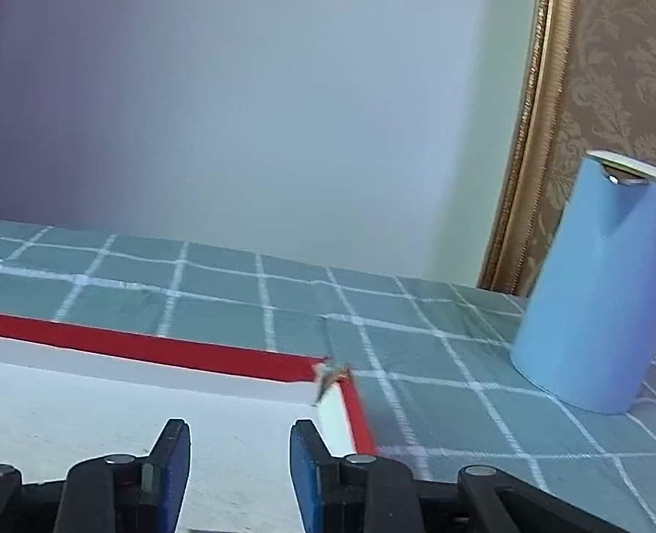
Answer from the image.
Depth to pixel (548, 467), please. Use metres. approx. 0.361 metres
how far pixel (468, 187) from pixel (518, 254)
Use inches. approx. 7.0 inches
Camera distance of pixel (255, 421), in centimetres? approx. 33.6 centimetres
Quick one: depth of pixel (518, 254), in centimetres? approx. 101.9 centimetres
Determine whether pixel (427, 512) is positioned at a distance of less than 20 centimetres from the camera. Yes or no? yes
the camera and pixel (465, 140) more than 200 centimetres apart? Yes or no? no
